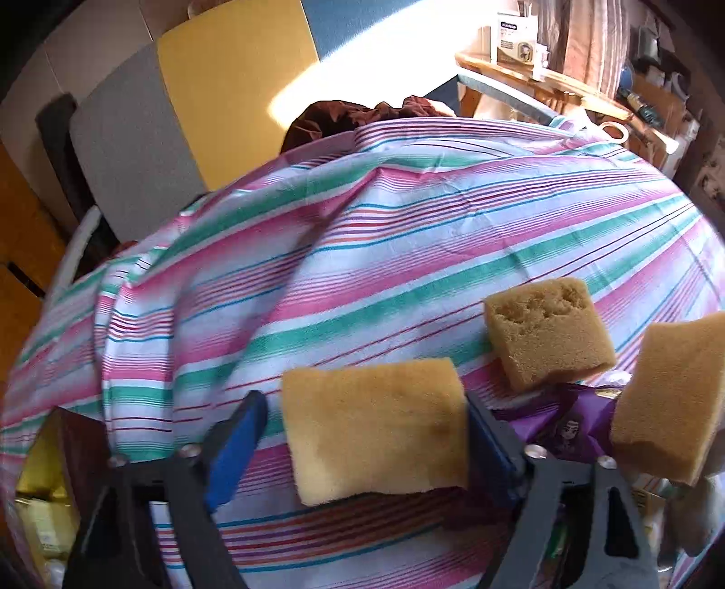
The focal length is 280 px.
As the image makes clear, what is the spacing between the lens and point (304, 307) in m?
0.168

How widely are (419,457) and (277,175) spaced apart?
0.255 meters

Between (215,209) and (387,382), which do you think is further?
(215,209)

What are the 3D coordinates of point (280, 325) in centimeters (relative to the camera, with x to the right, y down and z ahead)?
(-4.7, 0.5, 16.0)

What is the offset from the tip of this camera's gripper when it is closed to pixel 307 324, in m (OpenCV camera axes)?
(-0.032, -0.031, 0.037)

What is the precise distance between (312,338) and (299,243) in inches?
3.10

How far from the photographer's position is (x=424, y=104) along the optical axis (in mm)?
383

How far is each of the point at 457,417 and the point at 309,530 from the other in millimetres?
97

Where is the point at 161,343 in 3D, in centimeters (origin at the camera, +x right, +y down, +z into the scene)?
(-16.7, 2.2, 18.9)

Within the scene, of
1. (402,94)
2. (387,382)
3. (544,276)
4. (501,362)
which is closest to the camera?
(387,382)

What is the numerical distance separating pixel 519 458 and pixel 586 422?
0.061m

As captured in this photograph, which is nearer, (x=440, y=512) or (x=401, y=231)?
(x=440, y=512)

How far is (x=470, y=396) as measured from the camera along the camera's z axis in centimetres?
10.2

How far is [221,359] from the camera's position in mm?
165

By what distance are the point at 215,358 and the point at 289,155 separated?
0.772ft

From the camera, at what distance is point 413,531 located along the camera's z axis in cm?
10.7

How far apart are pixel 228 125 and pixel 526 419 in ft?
2.565

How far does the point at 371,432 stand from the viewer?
3.76 inches

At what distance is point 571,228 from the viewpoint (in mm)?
188

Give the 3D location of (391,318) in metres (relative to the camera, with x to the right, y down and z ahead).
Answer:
(0.019, 0.001, 0.168)

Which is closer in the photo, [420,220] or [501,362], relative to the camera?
[501,362]

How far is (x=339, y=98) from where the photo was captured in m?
0.546

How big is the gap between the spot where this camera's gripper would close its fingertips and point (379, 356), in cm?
3.1

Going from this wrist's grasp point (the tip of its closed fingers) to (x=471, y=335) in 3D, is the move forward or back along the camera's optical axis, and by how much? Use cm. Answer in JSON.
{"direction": "forward", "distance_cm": 2.6}

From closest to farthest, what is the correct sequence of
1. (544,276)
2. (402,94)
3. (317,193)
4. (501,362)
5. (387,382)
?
(387,382) < (501,362) < (544,276) < (317,193) < (402,94)

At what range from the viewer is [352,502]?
118 mm

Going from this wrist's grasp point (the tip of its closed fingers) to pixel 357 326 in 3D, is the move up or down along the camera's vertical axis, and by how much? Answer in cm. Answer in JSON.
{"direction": "up", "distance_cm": 2.9}
